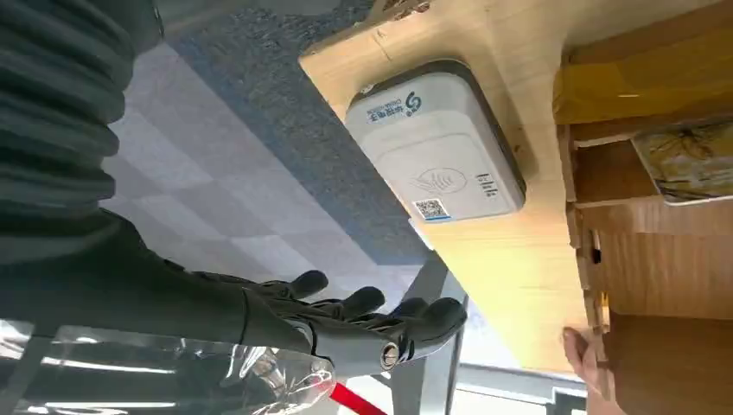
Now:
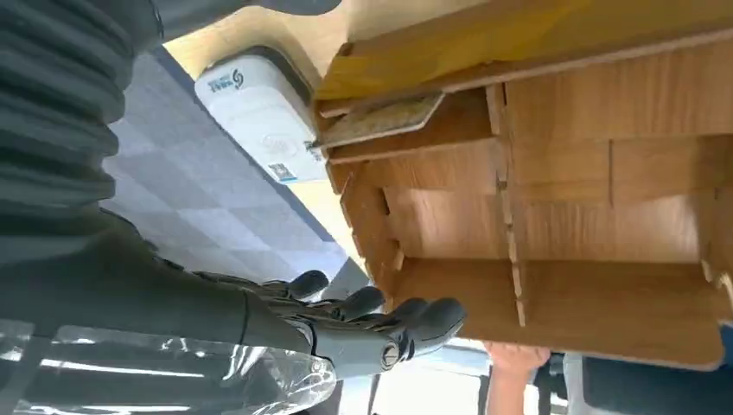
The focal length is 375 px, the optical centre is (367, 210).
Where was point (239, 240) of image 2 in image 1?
[290, 266]
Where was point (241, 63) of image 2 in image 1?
[422, 84]
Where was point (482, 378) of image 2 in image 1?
[548, 406]
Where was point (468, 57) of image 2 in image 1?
out of view
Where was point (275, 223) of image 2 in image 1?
[327, 248]
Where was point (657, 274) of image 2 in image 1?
out of view
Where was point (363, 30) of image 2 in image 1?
[592, 31]
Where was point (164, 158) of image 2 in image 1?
[220, 188]
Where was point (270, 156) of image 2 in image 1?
[423, 193]
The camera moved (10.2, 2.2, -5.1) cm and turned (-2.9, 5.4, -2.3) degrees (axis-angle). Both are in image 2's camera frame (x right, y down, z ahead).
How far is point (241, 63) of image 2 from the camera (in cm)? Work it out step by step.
In image 1: (422, 84)
Lens distortion: small
With the camera's turn undone = (422, 84) rotated by (2.9, -5.4, 2.3) degrees = (392, 66)
Disparity in x = 392 − 241 = 151 px
Pixels from centre = 392 − 367 = 25 px
Depth = (focal length × move right − pixels from centre × move ahead) ÷ disparity = (375 × 10.2 − 25 × (-5.1)) ÷ 151 = (3825 − (-127.5)) ÷ 151 = 3952.5 ÷ 151 = 26.2 cm
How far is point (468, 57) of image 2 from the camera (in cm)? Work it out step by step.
In image 1: out of view, so can't triangulate
Depth by eye ≈ 18.2 cm
